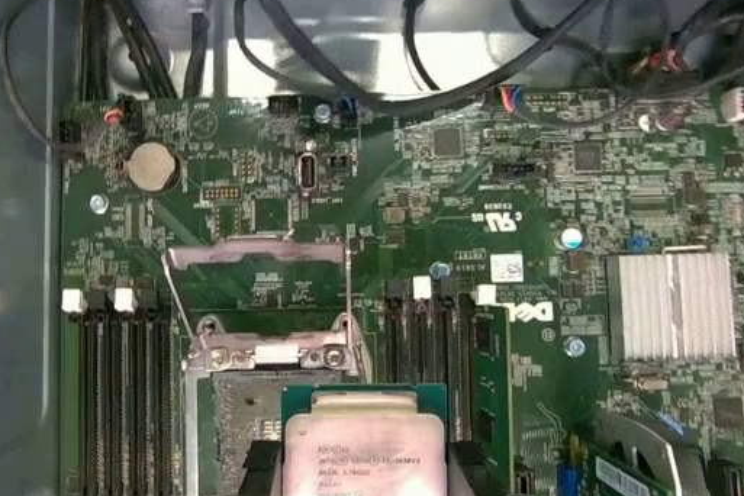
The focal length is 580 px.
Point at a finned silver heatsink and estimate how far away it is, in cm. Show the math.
Location: (672, 302)
Opposite edges: (609, 310), (732, 304)
Size in the image = sqrt((732 - 609)^2 + (310 - 304)^2) = 123 px
True size: about 4.6 cm
Depth = focal length * true size / size in the image = 580 * 4.6 / 123 = 21.7 cm
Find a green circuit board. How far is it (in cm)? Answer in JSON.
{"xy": [472, 193], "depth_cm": 23.8}
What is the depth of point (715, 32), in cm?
24.5
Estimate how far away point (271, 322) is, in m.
0.235
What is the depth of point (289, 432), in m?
0.154
